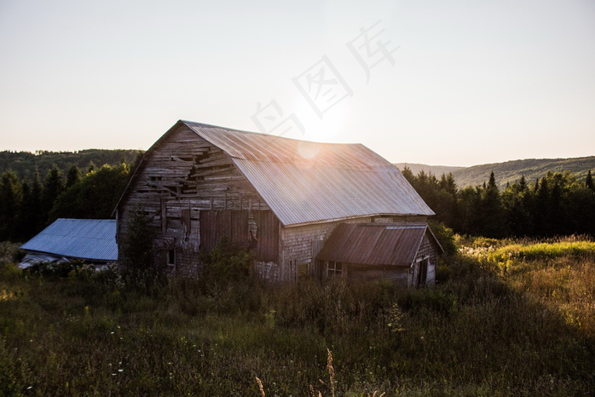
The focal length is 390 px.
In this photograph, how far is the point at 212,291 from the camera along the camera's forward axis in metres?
12.2

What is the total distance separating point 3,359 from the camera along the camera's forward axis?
5.93 meters

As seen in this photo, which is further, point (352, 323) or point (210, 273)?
point (210, 273)

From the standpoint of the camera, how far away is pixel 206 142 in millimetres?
16736

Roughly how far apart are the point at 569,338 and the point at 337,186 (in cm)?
1354

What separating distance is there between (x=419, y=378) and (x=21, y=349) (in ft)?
22.3

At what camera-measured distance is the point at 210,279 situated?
1465 cm

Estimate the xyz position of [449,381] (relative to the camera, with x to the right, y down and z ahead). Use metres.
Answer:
(2.39, 2.87, 6.17)

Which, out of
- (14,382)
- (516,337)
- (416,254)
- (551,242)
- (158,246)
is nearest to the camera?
(14,382)

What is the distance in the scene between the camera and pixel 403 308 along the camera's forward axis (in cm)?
1047

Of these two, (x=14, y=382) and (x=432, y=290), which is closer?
(x=14, y=382)

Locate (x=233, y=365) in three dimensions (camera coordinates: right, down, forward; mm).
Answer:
(-1034, 2688, 6298)

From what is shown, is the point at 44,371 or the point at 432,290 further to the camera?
the point at 432,290

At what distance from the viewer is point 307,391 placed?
5.59 meters

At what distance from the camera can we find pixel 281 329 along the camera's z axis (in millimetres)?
8786

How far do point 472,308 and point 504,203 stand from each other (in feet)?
134

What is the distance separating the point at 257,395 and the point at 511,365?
430cm

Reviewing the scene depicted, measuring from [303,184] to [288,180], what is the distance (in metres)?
0.86

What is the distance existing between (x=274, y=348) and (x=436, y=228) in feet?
59.7

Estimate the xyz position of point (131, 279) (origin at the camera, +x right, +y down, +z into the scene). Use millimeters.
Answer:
(-6719, 3297, 15902)

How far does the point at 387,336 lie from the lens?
796cm

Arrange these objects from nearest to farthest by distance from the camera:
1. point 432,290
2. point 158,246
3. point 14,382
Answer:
point 14,382 < point 432,290 < point 158,246

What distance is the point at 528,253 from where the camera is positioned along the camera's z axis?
19.3 meters
